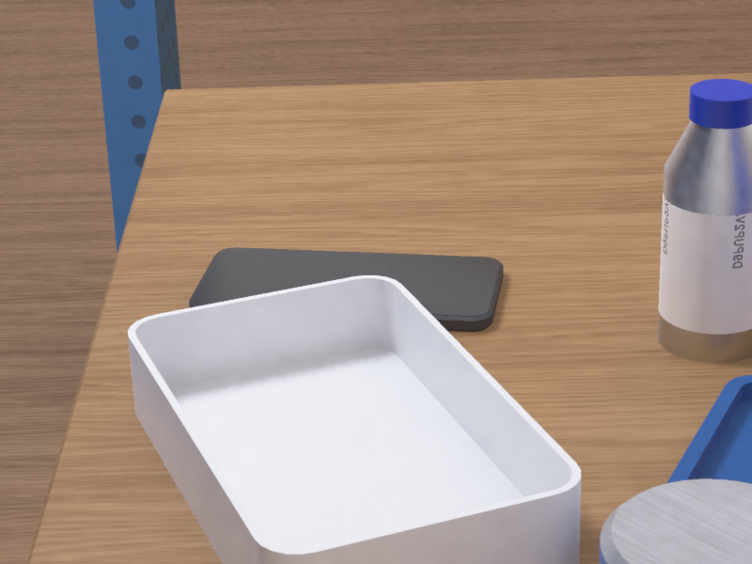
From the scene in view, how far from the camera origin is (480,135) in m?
1.150

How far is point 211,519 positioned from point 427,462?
10.3 cm

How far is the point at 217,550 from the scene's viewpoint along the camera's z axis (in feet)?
2.423

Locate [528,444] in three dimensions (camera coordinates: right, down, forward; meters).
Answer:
(0.061, 0.064, 0.752)

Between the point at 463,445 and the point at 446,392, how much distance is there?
0.105ft

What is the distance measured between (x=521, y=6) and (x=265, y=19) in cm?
48.1

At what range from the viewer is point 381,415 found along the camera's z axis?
83.2 centimetres

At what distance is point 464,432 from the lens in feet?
2.677

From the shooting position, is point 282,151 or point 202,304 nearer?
point 202,304

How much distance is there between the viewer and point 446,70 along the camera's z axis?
3.234 metres

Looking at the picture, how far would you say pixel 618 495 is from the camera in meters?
0.772

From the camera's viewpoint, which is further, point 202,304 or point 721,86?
point 202,304

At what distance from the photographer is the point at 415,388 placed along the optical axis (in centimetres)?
85.3

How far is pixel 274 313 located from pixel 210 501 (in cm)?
15.0

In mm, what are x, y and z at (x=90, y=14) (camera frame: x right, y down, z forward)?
(-541, -507, 3589)

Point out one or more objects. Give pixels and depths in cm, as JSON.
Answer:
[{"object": "bottle", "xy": [709, 228], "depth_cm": 84.6}]

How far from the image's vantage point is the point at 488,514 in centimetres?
69.2

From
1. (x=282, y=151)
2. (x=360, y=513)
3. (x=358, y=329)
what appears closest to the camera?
(x=360, y=513)
